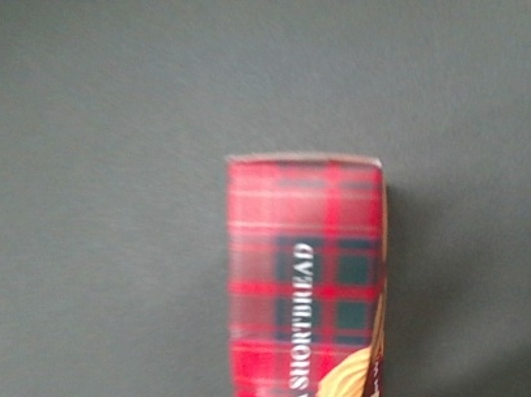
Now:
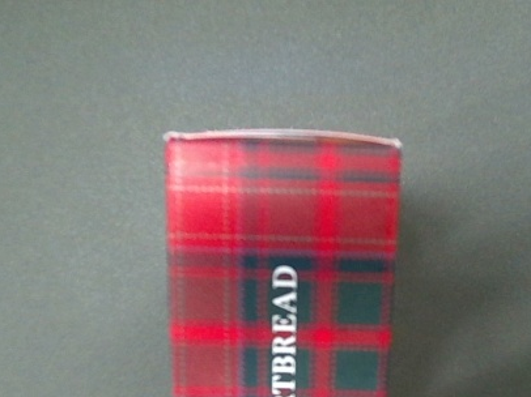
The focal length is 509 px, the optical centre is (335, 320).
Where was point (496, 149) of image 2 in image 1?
[484, 158]
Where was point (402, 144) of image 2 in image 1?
[406, 154]
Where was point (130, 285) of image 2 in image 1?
[178, 272]
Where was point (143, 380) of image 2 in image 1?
[188, 352]
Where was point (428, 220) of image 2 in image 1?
[427, 217]
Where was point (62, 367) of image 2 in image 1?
[120, 341]
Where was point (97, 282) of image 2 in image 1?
[151, 269]
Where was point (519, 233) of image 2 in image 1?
[504, 228]
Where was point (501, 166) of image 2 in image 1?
[488, 172]
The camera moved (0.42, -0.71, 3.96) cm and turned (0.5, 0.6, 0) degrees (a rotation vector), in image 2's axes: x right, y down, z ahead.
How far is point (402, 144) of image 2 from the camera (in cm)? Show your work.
Same point in image 1: (406, 154)
Lens distortion: small
Without the rotation = (406, 154) rotated by (-0.5, -0.6, 0) degrees = (400, 159)
Shift in y = 159 - 144 = 15 px
Pixels from centre = 159 - 320 = -161 px
Depth = (focal length × move down - pixels from centre × move ahead) / shift = (509 × (-0.71) - (-161) × 3.96) / 15 = (-361.39 - (-637.56)) / 15 = 276.17 / 15 = 18.4 cm
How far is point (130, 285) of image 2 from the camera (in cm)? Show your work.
Same point in image 1: (178, 272)
Lens distortion: small
Without the rotation = (178, 272) rotated by (-0.5, -0.6, 0) degrees = (172, 276)
Shift in x = 172 - 130 = 42 px
Pixels from centre = 172 - 335 = -163 px
Depth = (focal length × move right - pixels from centre × move ahead) / shift = (509 × 0.42 - (-163) × 3.96) / 42 = (213.78 - (-645.48)) / 42 = 859.26 / 42 = 20.5 cm
